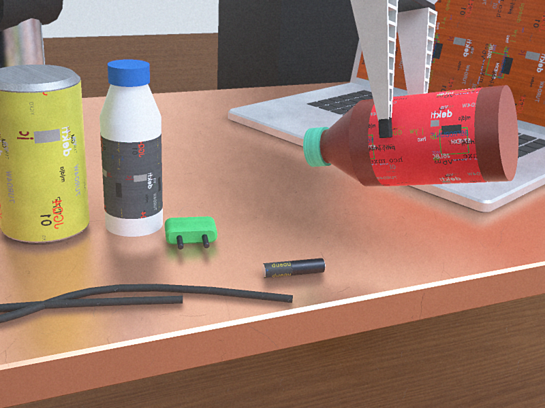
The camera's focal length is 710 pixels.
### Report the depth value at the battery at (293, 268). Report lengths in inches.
19.6 in

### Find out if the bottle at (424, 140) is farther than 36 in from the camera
no

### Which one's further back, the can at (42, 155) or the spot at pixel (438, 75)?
the spot at pixel (438, 75)

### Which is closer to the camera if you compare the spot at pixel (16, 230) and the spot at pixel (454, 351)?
the spot at pixel (16, 230)

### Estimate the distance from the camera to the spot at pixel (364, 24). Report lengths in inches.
18.4 in

